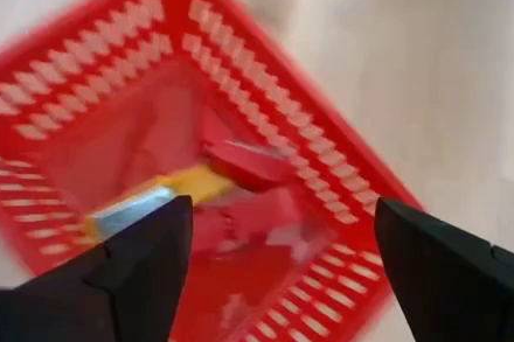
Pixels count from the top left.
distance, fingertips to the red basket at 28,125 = 118 millimeters
